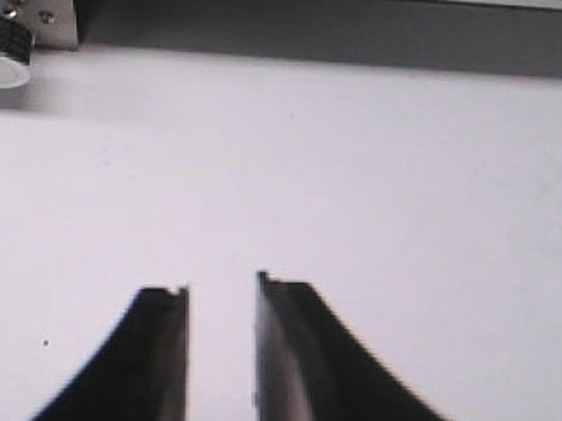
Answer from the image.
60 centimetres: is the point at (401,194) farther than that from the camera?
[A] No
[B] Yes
[A]
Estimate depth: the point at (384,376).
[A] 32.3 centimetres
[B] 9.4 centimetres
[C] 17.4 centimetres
[B]
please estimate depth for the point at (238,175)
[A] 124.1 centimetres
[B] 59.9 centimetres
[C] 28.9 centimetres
[C]
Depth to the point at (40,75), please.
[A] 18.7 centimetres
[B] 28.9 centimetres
[B]
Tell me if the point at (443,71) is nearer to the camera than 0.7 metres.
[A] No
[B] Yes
[B]
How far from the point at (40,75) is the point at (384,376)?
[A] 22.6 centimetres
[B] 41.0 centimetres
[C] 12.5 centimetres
[A]
